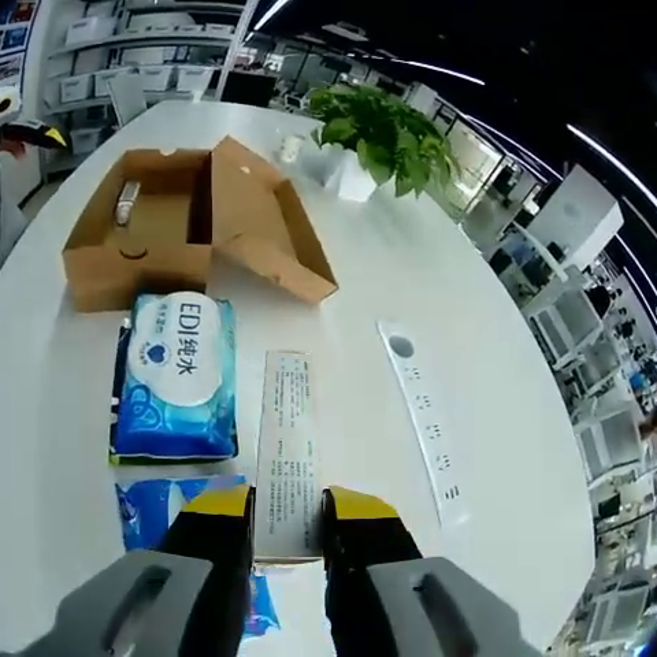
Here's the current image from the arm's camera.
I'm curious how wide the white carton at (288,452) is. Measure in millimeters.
25 millimeters, roughly.
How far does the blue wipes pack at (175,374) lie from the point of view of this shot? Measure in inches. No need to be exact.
That's 8 inches.
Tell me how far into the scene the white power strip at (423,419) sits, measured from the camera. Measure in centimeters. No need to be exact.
Close to 33 centimeters.
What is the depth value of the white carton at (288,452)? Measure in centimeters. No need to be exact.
Looks like 12 centimeters.
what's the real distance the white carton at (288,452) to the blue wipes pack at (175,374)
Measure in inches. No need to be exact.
It's about 5 inches.
